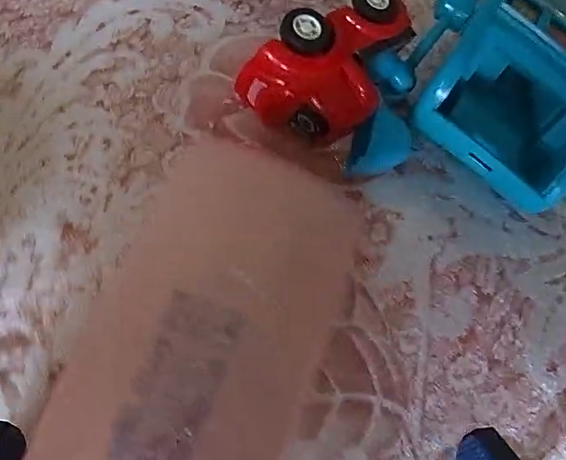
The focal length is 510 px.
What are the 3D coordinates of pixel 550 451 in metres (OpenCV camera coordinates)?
(0.083, 0.064, 0.130)

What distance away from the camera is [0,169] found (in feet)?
0.41

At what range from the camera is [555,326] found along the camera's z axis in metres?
0.15

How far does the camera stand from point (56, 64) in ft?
0.48

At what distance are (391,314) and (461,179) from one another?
0.06 metres

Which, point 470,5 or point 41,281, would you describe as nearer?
point 41,281

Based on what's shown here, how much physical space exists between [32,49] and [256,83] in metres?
0.08

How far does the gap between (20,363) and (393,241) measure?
106 mm

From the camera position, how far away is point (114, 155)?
137mm

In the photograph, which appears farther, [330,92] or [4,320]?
[330,92]

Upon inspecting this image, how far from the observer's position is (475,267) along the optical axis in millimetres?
150

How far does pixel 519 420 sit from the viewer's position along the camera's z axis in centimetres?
13.2

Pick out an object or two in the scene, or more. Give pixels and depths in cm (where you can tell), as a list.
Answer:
- pink case (168, 439)
- blue toy (516, 107): 15.9 cm
- red toy car (325, 74): 13.1 cm

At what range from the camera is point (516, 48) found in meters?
0.14

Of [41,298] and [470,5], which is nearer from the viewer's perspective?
[41,298]

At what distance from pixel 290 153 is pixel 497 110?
0.07m

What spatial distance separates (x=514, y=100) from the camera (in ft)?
0.53

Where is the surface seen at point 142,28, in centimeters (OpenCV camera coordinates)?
(-4.6, -6.9, 16.0)
